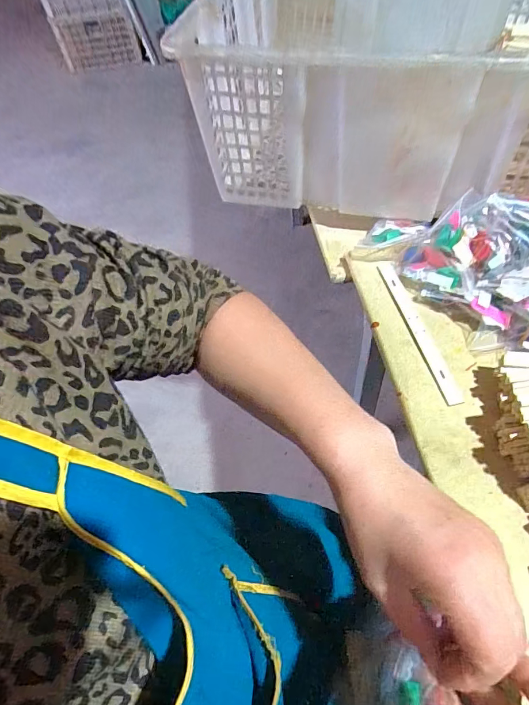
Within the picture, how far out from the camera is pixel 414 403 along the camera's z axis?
37.3cm

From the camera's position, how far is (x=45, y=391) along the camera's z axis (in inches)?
9.17

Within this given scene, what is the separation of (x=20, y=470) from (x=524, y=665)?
0.296 metres

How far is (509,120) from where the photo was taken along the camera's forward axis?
436mm

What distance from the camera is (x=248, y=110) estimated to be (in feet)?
1.599

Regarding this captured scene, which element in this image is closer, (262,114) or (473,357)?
(473,357)

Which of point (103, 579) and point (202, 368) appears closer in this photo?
point (103, 579)

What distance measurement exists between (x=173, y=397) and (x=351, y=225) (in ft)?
2.906

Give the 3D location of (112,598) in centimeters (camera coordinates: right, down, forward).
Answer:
(-8.5, 13.9, 21.5)

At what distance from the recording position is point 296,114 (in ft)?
1.556

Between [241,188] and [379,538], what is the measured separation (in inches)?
18.63

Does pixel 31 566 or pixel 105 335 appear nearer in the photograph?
pixel 31 566

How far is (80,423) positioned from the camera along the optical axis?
247 mm

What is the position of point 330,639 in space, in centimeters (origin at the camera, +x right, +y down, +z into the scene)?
(6.5, 29.0, 36.8)

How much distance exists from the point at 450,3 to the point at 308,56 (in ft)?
1.296

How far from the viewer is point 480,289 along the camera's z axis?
16.98 inches

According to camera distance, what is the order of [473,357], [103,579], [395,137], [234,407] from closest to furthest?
[103,579] → [473,357] → [395,137] → [234,407]

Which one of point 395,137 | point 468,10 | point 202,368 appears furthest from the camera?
point 468,10

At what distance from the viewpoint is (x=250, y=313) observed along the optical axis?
1.099 ft

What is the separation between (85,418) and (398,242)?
39.9 centimetres

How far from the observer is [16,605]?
0.182m

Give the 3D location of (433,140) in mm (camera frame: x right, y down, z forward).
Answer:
(182, -217, 475)

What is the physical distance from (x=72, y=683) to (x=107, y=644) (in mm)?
23
